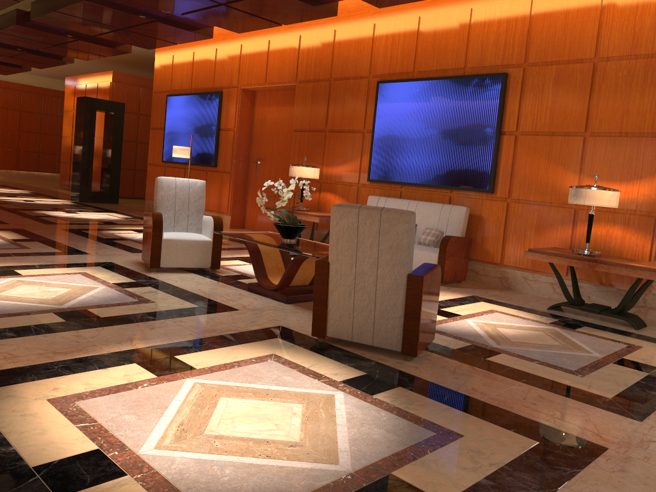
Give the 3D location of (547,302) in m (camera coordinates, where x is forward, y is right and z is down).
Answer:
(6.23, 2.41, 0.86)

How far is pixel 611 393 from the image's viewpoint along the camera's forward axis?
339cm

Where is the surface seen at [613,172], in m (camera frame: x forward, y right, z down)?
(6.00, 3.02, -0.54)

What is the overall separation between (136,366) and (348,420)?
1229mm

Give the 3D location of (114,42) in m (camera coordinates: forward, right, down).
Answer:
(11.15, -4.19, -3.55)

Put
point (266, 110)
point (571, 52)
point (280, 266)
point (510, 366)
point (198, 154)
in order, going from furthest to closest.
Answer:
1. point (198, 154)
2. point (266, 110)
3. point (571, 52)
4. point (280, 266)
5. point (510, 366)

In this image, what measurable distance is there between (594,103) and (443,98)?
6.23 ft

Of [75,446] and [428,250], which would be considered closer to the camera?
[75,446]

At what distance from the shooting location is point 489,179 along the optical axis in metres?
6.93

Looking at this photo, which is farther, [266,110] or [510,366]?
[266,110]

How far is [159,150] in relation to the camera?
1250cm

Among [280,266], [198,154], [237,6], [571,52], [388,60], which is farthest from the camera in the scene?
[198,154]

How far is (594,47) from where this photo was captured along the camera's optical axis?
615 centimetres

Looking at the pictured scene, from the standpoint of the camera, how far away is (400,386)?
3159 millimetres

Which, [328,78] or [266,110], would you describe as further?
[266,110]

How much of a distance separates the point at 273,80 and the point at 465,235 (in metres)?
4.59

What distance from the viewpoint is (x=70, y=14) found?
8859 mm

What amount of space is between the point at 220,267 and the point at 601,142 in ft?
14.4

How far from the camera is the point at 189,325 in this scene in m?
3.98

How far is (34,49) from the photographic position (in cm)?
1223

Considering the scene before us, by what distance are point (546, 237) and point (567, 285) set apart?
582mm

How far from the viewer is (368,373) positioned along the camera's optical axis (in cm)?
332

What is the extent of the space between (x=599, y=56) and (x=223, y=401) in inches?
217
